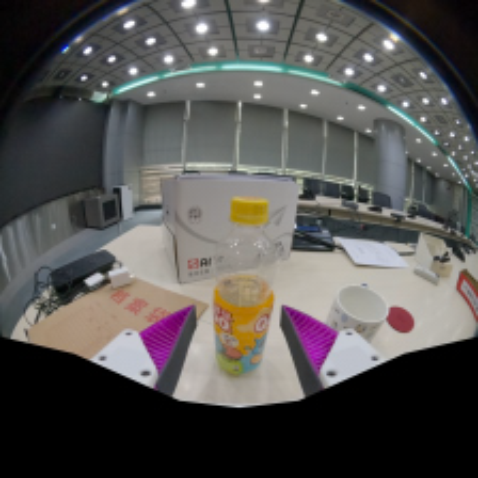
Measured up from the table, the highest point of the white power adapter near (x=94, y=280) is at 1.3 inches.
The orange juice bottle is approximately 1.8 inches in width.
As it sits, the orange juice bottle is 8.2 inches tall.
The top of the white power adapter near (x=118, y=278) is 1.7 inches above the table.
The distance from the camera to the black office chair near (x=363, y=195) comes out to 208.3 inches.
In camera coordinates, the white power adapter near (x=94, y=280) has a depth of 11.9 inches.
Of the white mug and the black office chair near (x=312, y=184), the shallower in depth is the white mug.
